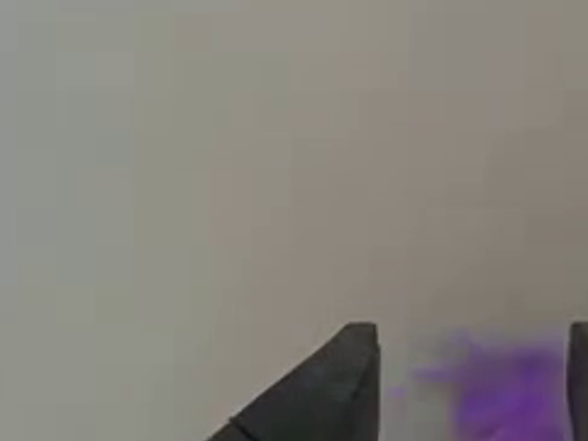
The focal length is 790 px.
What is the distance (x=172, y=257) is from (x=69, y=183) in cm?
2.5

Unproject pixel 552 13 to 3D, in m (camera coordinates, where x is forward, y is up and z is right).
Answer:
(0.130, 0.035, 0.044)

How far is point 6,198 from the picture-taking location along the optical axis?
0.159 m

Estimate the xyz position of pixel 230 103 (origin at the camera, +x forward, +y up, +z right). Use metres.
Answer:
(0.147, 0.021, -0.011)

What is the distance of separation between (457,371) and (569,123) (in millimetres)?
46

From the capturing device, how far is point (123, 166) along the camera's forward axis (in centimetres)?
15.2

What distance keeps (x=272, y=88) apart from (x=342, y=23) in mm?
17

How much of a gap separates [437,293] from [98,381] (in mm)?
66

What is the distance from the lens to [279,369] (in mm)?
142

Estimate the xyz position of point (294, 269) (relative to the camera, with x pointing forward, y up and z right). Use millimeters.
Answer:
(142, -9, 0)

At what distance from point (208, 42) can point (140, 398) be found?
2.64 inches

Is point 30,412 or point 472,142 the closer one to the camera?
point 472,142

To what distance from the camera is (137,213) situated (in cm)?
15.1

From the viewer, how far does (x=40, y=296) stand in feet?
0.513

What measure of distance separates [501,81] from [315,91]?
0.033 metres

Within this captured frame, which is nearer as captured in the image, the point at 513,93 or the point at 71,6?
the point at 513,93

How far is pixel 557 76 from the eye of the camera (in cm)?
13.0

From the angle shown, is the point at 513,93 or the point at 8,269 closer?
the point at 513,93

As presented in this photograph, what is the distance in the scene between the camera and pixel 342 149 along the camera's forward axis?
140 mm

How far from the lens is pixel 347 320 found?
5.47 inches

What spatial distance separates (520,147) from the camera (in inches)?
5.18
